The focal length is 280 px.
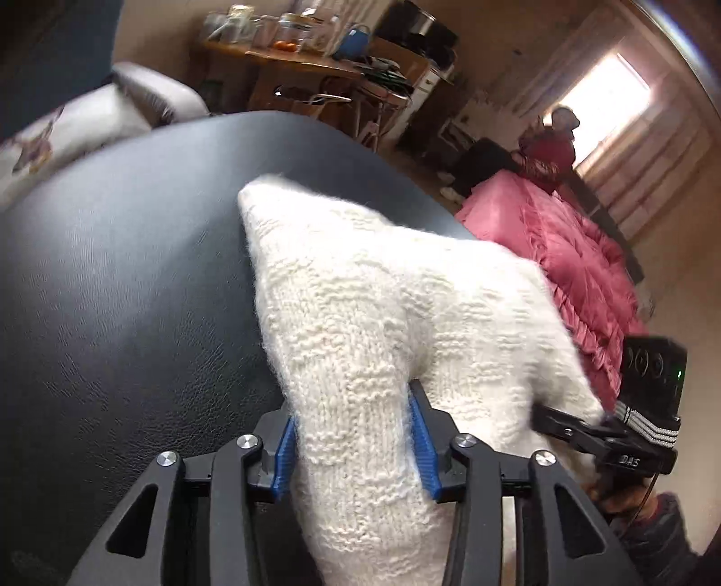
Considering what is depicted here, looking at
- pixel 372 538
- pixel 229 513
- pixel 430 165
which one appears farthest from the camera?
pixel 430 165

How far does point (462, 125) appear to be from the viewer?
6.284 feet

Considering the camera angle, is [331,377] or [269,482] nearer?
[269,482]

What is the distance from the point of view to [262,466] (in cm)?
7.3

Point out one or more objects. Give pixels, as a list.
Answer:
- dark leather table [113,293]
- cluttered wooden desk [307,68]
- fluffy white knitted sweater [383,316]
- pink quilted garment [563,253]
- white sofa [113,108]

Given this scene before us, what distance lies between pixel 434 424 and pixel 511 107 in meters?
2.74

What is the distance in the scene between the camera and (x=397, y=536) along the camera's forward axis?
0.07m

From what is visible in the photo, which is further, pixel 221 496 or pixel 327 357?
pixel 327 357

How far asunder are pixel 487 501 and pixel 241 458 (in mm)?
69

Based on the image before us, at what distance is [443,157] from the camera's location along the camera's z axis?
2.14m

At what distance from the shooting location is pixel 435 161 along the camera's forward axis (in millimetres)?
2170

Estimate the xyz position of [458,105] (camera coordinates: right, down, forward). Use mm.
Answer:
(918, -1835, 1803)

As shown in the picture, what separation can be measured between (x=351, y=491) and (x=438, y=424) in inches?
1.49

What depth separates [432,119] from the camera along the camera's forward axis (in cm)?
195.1

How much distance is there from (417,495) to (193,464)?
0.246ft

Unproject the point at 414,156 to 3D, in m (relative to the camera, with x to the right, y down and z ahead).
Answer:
(0.542, -1.411, 2.147)

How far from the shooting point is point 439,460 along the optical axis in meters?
0.07

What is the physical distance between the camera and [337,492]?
82mm
